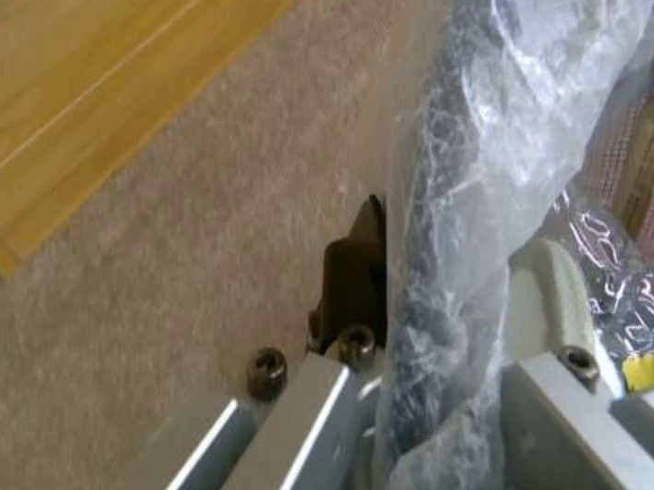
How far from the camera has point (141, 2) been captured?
0.41 meters

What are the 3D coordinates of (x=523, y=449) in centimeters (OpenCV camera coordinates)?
(4.0, 3.1, 9.0)

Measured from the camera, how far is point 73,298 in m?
0.40

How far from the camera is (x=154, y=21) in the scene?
0.40m

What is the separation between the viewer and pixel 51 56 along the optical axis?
1.220ft

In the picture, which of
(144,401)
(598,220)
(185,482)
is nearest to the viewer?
(185,482)

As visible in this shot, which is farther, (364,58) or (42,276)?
(364,58)

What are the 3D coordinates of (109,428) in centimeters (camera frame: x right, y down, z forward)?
(-17.4, 11.1, 36.8)

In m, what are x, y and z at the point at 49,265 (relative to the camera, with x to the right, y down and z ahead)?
(-0.245, 0.014, 0.406)

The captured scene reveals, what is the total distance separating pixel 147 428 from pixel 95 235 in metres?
0.14

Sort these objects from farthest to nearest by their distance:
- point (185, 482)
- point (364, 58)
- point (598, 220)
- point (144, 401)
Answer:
1. point (364, 58)
2. point (144, 401)
3. point (598, 220)
4. point (185, 482)

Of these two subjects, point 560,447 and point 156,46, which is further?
point 156,46

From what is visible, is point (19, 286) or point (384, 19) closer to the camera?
point (19, 286)

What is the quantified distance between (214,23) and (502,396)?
0.43m

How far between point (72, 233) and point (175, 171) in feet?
0.33

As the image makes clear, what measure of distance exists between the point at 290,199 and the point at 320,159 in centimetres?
4.9

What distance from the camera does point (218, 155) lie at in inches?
18.32

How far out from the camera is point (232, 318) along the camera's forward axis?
411 millimetres

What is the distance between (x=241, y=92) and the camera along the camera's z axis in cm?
49.6

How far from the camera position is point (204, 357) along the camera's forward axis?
15.62 inches

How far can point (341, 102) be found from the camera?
0.51 meters

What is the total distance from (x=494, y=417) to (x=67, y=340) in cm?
38.9

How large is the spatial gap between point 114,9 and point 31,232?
161mm
